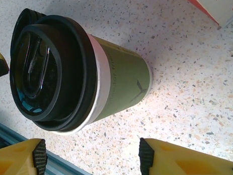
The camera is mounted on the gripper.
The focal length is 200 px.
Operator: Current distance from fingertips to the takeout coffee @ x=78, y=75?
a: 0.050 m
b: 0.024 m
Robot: a
